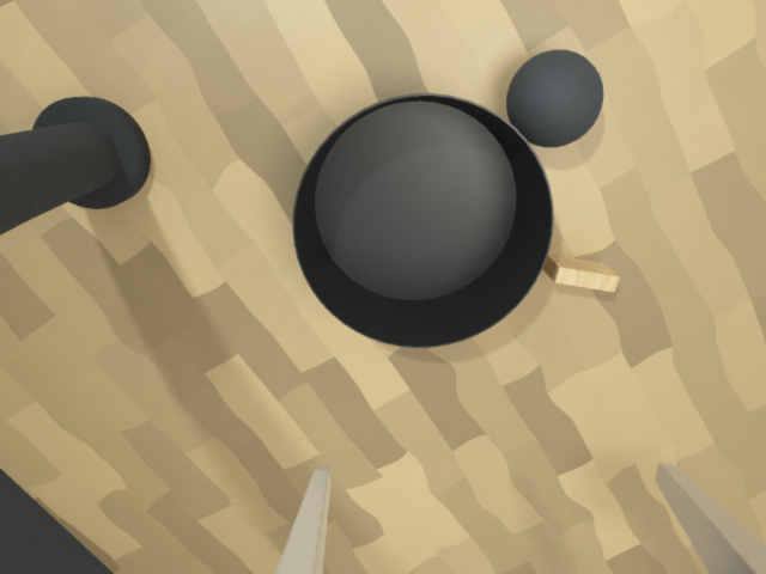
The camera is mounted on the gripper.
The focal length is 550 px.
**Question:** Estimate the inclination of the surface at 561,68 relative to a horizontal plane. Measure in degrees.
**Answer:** approximately 40°

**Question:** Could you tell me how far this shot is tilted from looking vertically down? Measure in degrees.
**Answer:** approximately 21°

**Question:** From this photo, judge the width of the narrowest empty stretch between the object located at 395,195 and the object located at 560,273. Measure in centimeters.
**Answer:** approximately 3.5 cm

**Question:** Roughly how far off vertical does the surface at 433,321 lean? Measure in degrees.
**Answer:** approximately 5°

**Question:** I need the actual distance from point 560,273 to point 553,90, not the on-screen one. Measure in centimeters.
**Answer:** approximately 15.4 cm

